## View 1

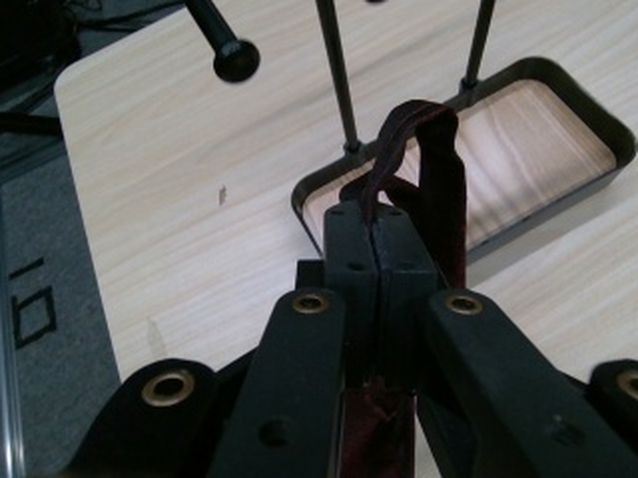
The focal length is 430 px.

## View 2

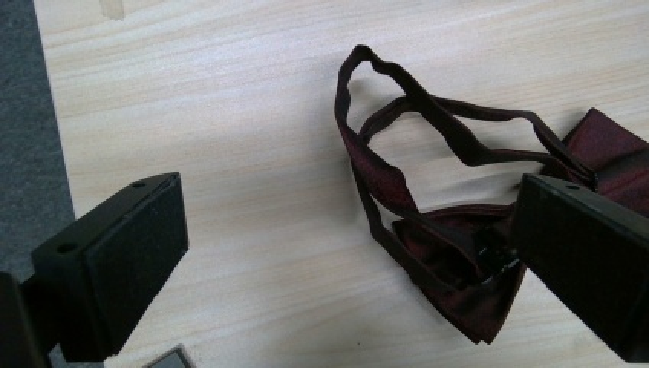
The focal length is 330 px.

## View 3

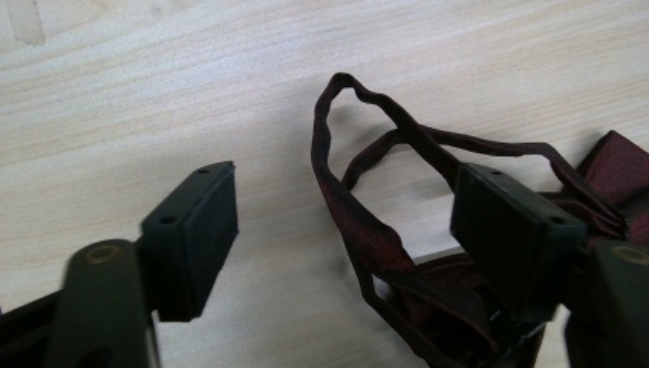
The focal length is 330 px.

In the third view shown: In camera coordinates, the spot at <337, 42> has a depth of 13 centimeters.
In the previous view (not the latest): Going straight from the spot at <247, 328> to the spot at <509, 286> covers 12 centimeters.
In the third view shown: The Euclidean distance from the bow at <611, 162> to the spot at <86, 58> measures 21 centimeters.
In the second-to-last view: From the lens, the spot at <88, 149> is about 14 centimeters away.
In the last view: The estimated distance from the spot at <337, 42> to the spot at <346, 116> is 3 centimeters.
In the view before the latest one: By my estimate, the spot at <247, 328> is 15 centimeters from the camera.
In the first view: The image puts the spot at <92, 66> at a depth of 42 centimeters.
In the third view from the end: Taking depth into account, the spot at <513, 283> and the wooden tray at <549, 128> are 11 centimeters apart.
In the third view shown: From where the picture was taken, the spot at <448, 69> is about 13 centimeters away.
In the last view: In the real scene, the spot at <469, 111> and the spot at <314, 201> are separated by 7 centimeters, point to point.
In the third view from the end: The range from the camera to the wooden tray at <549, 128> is 28 centimeters.
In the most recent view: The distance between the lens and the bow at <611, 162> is 14 centimeters.
